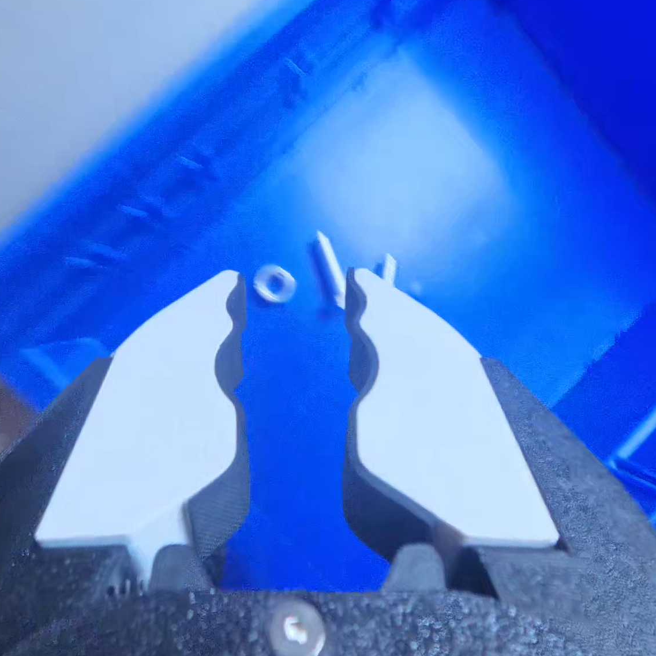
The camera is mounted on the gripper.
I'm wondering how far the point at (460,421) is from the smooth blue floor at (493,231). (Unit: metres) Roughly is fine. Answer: 0.18 metres
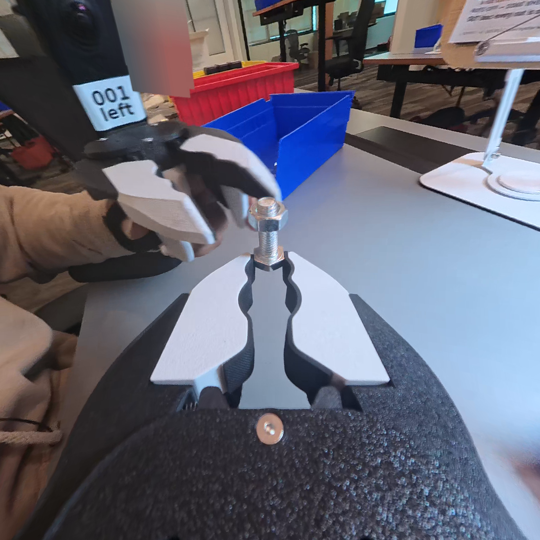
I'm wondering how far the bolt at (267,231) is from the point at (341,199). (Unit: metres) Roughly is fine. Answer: 0.31 metres
